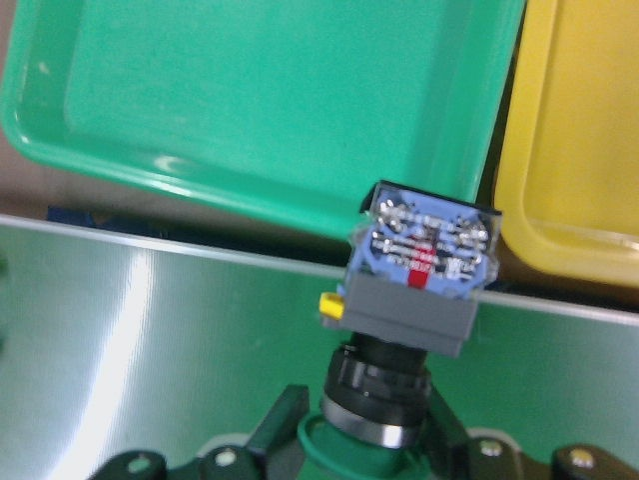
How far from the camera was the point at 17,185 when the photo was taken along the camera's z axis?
0.27 metres

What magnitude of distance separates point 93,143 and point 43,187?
0.04 meters

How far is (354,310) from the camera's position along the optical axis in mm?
122

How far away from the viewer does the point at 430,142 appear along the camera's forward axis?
25.6 centimetres

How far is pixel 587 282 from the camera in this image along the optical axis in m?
0.26

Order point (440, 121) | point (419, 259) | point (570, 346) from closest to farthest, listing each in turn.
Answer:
point (419, 259) → point (570, 346) → point (440, 121)

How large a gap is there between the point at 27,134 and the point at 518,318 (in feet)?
0.83

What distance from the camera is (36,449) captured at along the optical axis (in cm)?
20.7

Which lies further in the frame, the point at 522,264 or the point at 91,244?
the point at 522,264

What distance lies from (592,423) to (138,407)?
19.9 centimetres

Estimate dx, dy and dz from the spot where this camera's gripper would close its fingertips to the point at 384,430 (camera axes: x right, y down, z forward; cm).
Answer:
(0.4, -1.1, -4.5)

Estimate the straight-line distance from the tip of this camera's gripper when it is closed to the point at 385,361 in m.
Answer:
0.05

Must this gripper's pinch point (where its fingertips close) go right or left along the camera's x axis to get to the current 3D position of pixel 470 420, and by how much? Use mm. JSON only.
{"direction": "right", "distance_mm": 53}

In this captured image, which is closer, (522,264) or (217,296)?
(217,296)

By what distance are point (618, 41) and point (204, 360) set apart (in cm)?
27.2

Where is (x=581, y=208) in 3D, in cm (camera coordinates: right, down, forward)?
(14.6, -1.8, 26.0)

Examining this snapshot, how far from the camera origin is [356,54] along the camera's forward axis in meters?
0.25

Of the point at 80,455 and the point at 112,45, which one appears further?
the point at 112,45

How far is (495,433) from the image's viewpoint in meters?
0.20

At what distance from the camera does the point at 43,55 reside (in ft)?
0.81

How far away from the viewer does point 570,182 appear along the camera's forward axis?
25.9 centimetres

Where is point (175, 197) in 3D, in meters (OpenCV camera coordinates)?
(-0.076, -0.022, 0.240)

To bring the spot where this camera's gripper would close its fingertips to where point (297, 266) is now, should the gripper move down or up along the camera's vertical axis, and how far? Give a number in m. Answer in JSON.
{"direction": "up", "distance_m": 0.046}

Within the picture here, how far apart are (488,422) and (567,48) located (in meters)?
0.20

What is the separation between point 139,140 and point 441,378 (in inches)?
7.94

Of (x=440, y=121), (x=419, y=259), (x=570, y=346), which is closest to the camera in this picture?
(x=419, y=259)

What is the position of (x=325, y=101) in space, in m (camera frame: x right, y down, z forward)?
(0.002, -0.076, 0.257)
